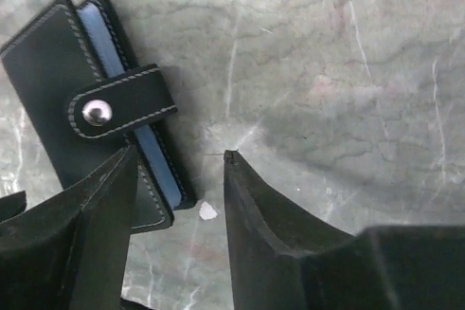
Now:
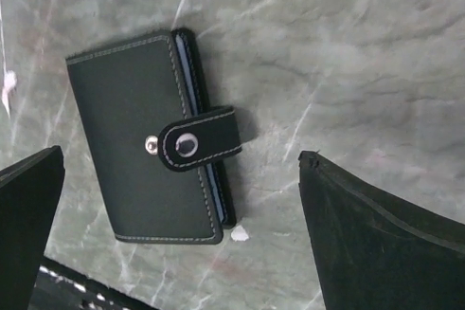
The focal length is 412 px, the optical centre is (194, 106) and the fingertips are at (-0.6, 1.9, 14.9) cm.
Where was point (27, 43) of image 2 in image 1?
out of view
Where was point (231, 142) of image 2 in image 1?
[157, 104]
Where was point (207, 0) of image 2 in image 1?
out of view
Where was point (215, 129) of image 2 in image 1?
[131, 91]
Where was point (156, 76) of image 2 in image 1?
[70, 49]
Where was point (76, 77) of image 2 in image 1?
[9, 70]
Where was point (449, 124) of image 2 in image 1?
[392, 22]
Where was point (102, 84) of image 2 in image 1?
[29, 71]
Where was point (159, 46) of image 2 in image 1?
[60, 16]
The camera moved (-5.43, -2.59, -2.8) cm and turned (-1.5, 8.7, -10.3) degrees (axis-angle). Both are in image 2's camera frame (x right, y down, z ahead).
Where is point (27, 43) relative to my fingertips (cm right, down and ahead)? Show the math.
Same point in image 1: out of view, so can't triangulate
Estimated depth ≈ 25.4 cm
Right of the camera = (x - centre x) * depth / focal length = (27 - 194) * 25.4 / 412 = -10.3 cm
Down from the camera = (y - centre y) * depth / focal length = (43 - 106) * 25.4 / 412 = -3.9 cm
From the fingertips = (right, down, depth) - fingertips = (-10.3, -3.9, 25.4) - (-0.6, 1.9, 14.9) = (-9.7, -5.8, 10.5) cm
Between the fingers? no
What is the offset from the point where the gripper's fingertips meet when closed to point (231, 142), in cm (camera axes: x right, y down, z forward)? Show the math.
Same point in image 1: (157, 104)
Lens distortion: small
Corrected for the turn = (157, 104) rotated by (1.5, -8.7, 10.3) degrees = (95, 81)
Shift in x = 95 - 231 = -136 px
Pixels from centre = 95 - 194 = -99 px
Depth = (focal length * move right - pixels from centre * move ahead) / shift = (412 * (-5.43) - (-99) * (-2.8)) / (-136) = (-2237.16 - 277.2) / (-136) = -2514.36 / (-136) = 18.5 cm
Right of the camera = (x - centre x) * depth / focal length = (231 - 194) * 18.5 / 412 = 1.7 cm
Down from the camera = (y - centre y) * depth / focal length = (142 - 106) * 18.5 / 412 = 1.6 cm
From the fingertips = (right, down, depth) - fingertips = (1.7, 1.6, 18.5) - (-0.6, 1.9, 14.9) = (2.3, -0.3, 3.6) cm
Between the fingers? no
